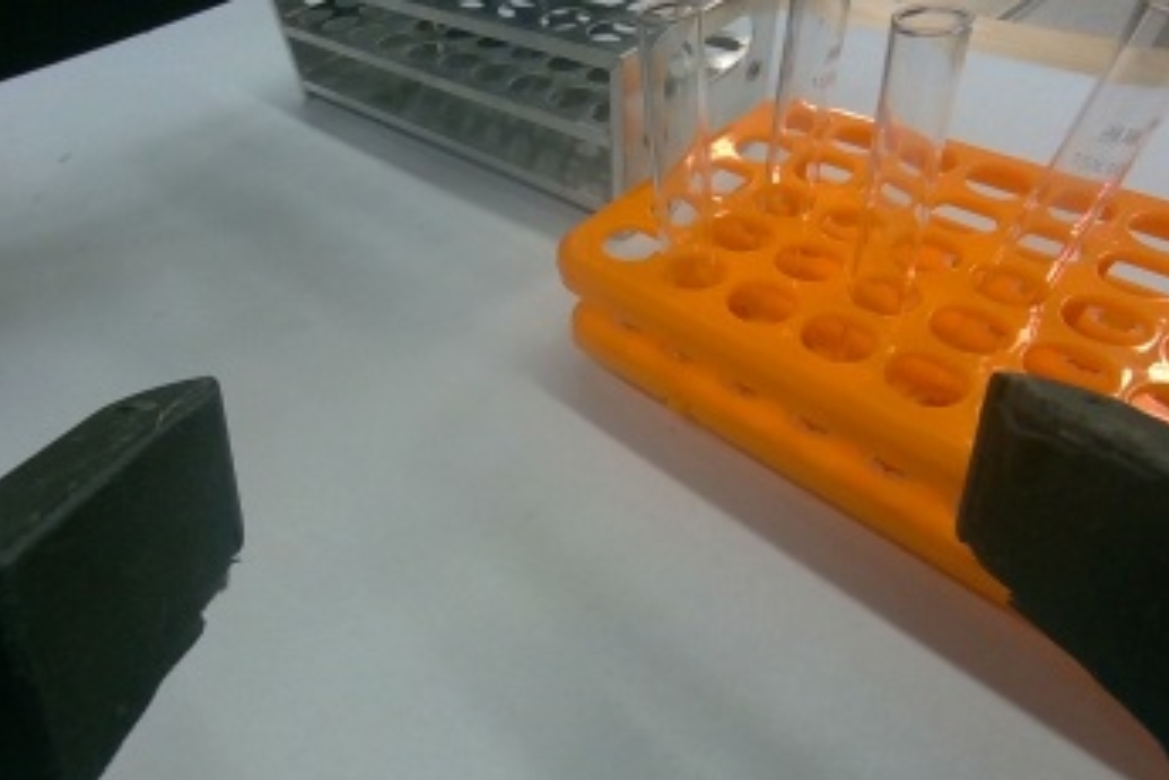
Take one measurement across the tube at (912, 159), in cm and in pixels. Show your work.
Real span: about 1.4 cm
Endpoints: (873, 151), (936, 164)
Apparent span = sqrt((936 - 873)^2 + (164 - 151)^2) = 64 px
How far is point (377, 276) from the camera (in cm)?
30.2
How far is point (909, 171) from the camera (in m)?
0.166
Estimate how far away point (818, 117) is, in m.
0.208
